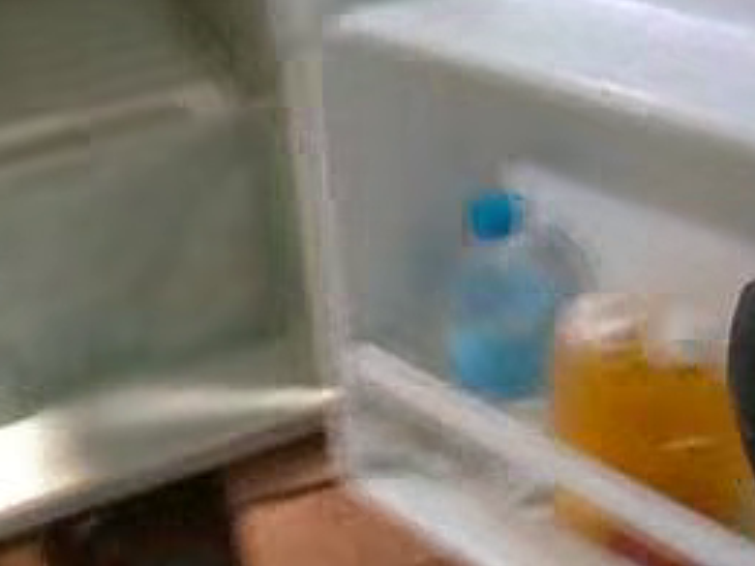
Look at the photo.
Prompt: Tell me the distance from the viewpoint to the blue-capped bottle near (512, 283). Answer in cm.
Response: 64.7 centimeters

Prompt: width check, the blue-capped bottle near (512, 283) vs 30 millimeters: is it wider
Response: yes

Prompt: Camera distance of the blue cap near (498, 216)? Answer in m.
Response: 0.634 meters

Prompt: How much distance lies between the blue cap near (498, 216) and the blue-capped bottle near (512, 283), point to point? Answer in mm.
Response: 40 millimeters

